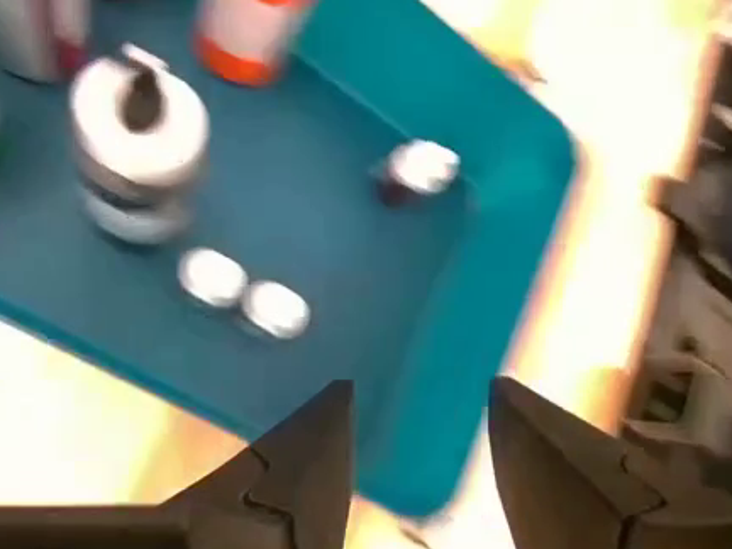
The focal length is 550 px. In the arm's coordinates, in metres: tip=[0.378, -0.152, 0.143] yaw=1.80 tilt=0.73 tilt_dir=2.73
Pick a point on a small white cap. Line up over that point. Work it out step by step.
Small white cap: pixel (212, 277)
Going straight down, the gripper lands at: (242, 419)
Gap right in the picture ≈ -0.020 m
Gap up in the picture ≈ 0.057 m
Picture right, in the arm's axes = (cos(yaw), sin(yaw)) = (cos(1.80), sin(1.80)) = (-0.227, 0.974)
Picture up, in the arm's axes = (-sin(yaw), cos(yaw)) = (-0.974, -0.227)
Move = gap right × picture right + gap up × picture up = -0.020 × (-0.227, 0.974) + 0.057 × (-0.974, -0.227) = (-0.051, -0.032) m
New position = tip + move = (0.378, -0.152) + (-0.051, -0.032) = (0.327, -0.184) m
Distance to move = √((-0.051)² + (-0.032)²) = 0.060 m
Lined up already (within 0.02 m)? 0.060 ≥ 0.02, so no
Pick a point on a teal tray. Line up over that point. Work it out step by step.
Teal tray: pixel (412, 277)
Going straight down, the gripper lands at: (242, 419)
Gap right in the picture ≈ 0.083 m
Gap up in the picture ≈ 0.073 m
Picture right, in the arm's axes = (cos(yaw), sin(yaw)) = (cos(1.80), sin(1.80)) = (-0.227, 0.974)
Picture up, in the arm's axes = (-sin(yaw), cos(yaw)) = (-0.974, -0.227)
Move = gap right × picture right + gap up × picture up = 0.083 × (-0.227, 0.974) + 0.073 × (-0.974, -0.227) = (-0.090, 0.064) m
New position = tip + move = (0.378, -0.152) + (-0.090, 0.064) = (0.288, -0.088) m
Distance to move = √((-0.090)² + 0.064²) = 0.110 m
Lined up already (within 0.02 m)? 0.110 ≥ 0.02, so no
